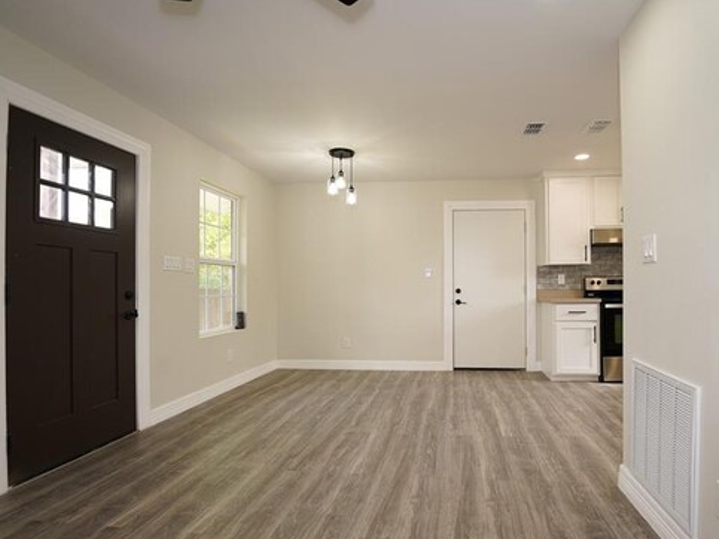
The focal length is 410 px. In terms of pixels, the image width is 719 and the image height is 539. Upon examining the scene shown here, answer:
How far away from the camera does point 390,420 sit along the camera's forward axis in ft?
10.7

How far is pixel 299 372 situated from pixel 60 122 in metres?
3.47

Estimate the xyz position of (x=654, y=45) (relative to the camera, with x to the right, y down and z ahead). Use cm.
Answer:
(132, -100, 174)

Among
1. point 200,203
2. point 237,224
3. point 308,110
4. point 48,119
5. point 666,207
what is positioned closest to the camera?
point 666,207

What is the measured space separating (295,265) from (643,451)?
4466mm

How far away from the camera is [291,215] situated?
5605 millimetres

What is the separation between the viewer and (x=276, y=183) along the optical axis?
5.62m

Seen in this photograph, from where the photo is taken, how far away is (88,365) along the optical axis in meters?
2.87

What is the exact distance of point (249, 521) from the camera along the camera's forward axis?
75.5 inches

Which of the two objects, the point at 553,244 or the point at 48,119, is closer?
the point at 48,119

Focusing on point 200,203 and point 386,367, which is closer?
point 200,203

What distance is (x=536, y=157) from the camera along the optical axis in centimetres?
417

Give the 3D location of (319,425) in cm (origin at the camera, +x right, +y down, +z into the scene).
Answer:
(-29, 120, 323)

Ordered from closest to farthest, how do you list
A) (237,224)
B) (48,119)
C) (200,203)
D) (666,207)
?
(666,207)
(48,119)
(200,203)
(237,224)

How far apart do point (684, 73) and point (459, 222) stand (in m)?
3.69

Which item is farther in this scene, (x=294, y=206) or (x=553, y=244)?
(x=294, y=206)

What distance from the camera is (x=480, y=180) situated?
515cm

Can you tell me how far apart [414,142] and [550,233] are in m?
2.04

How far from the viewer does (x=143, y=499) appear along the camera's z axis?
7.21 feet

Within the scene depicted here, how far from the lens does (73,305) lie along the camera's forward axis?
2.79m

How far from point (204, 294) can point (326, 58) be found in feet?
8.63

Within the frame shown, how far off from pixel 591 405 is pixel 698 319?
2.49 meters

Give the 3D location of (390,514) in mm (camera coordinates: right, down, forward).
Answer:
(153, 1142, 1895)
